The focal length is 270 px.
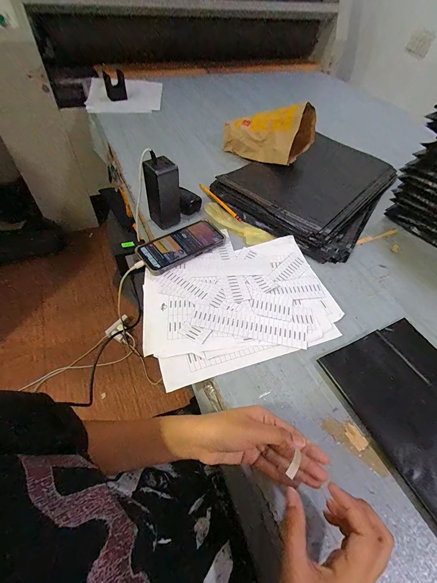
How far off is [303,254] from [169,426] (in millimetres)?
410

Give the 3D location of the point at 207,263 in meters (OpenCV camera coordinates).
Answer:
(-0.021, -0.055, 0.523)

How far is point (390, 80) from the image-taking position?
1540 mm

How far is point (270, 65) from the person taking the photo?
4.524 feet

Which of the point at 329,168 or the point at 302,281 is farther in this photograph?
the point at 329,168

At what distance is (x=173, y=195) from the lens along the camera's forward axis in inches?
21.27

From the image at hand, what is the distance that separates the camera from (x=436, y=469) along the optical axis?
327 mm

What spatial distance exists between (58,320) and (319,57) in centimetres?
189.0

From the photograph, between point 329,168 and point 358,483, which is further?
point 329,168

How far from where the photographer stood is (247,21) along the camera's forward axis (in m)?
1.201

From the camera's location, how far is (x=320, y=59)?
4.611 ft

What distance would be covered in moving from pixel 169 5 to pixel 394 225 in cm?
150.3

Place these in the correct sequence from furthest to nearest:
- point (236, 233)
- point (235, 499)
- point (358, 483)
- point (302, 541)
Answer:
point (236, 233) → point (235, 499) → point (358, 483) → point (302, 541)

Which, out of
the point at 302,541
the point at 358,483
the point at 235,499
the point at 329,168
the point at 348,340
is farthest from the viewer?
the point at 329,168

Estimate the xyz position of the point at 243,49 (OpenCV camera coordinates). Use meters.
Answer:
(0.122, -1.162, 1.290)

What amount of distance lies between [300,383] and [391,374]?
0.137 metres

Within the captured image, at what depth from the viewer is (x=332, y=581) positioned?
0.212m

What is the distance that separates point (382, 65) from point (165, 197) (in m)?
1.753

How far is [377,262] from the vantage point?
21.97 inches

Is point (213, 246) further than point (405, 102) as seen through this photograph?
No

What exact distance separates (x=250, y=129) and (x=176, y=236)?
397 mm

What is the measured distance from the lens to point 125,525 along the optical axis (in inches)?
7.88

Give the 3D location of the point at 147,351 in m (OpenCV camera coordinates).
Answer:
(-0.110, 0.094, 0.418)
